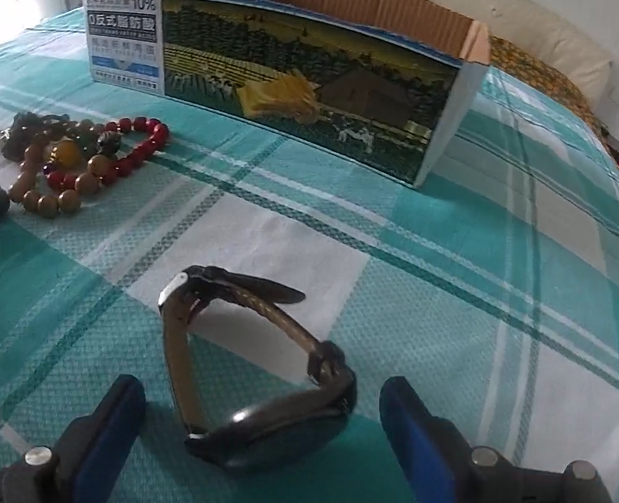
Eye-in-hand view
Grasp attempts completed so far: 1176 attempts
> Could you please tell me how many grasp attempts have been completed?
1176 attempts
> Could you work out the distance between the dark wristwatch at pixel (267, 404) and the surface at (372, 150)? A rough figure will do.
16 cm
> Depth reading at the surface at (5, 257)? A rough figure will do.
13 cm
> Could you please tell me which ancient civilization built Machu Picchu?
The Inca
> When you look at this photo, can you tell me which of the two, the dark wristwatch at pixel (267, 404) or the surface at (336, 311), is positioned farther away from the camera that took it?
the surface at (336, 311)
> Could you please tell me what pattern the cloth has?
Plaid, with crossing stripes
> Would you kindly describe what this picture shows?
A dark wristwatch lies on a teal and white plaid cloth between two gripper fingers, with beaded strings and an open cardboard box behind it.
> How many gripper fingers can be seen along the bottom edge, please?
There are two gripper fingers.
